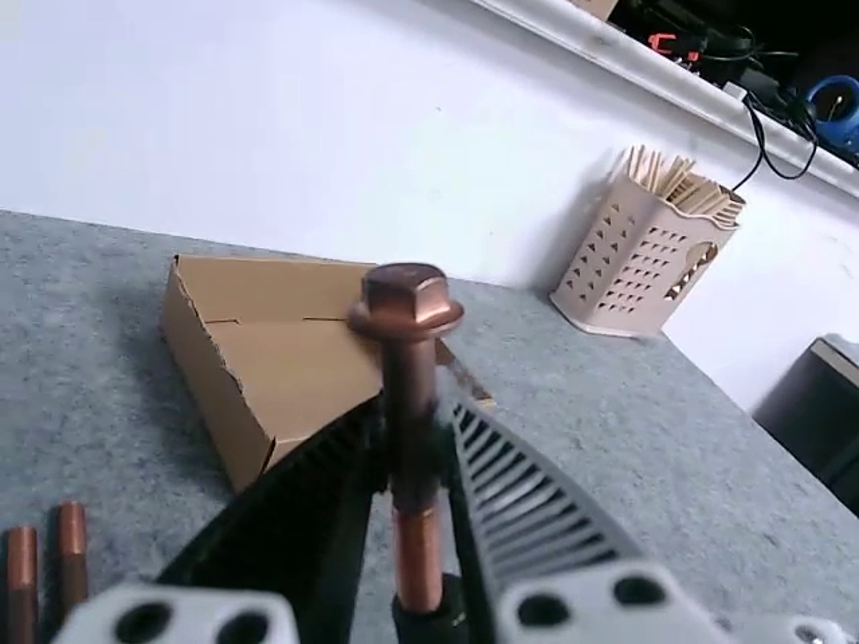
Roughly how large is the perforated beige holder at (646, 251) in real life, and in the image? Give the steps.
Physical size: about 15.9 cm
Edges: (603, 333), (674, 207)
Size in the image = sqrt((674 - 603)^2 + (333 - 207)^2) = 145 px
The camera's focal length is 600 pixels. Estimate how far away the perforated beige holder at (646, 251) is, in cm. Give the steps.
Distance from the camera = focal length * physical size / size in the image = 600 * 15.9 / 145 = 65.8 cm
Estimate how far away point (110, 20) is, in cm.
36.7
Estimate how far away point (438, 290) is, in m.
0.113
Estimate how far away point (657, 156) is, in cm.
66.4
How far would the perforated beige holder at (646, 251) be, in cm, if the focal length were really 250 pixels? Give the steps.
Distance from the camera = focal length * physical size / size in the image = 250 * 15.9 / 145 = 27.4 cm
